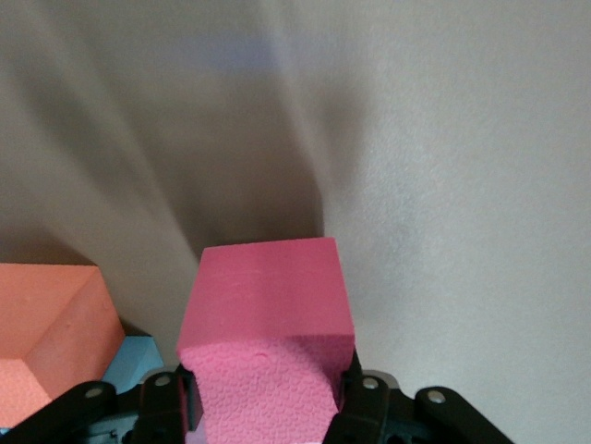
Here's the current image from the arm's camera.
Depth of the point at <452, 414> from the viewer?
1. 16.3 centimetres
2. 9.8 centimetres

2

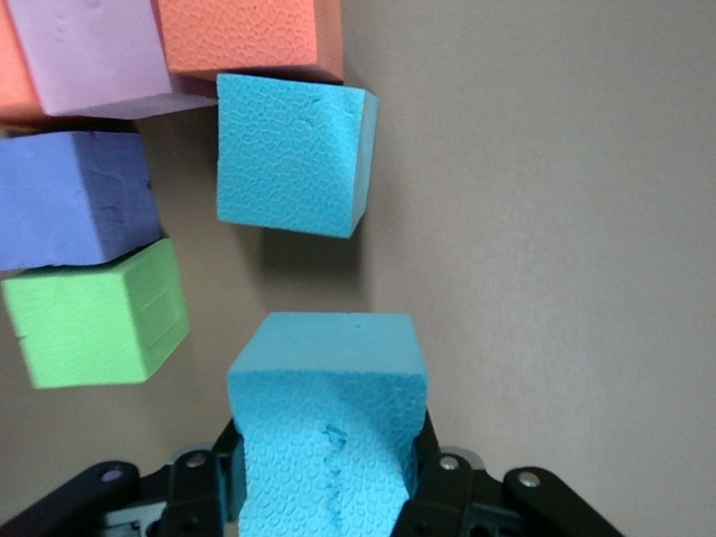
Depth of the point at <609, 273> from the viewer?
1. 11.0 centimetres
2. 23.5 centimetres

2

